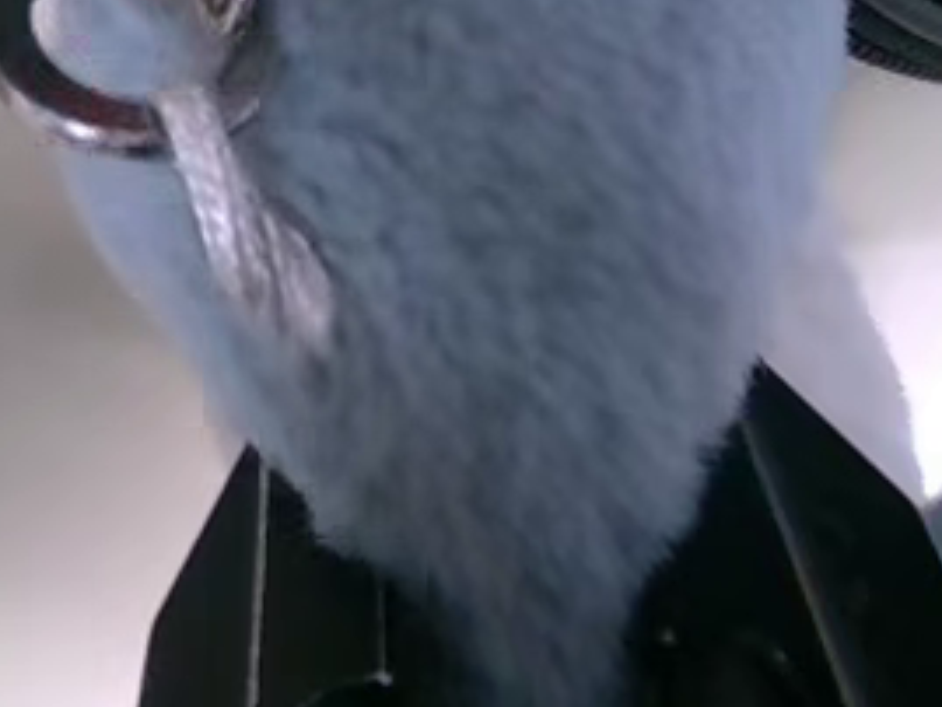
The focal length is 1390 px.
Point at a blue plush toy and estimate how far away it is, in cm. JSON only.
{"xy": [530, 152], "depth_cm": 6.4}
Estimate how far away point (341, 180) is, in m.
0.065
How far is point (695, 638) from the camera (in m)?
0.062
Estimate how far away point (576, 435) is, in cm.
6.4
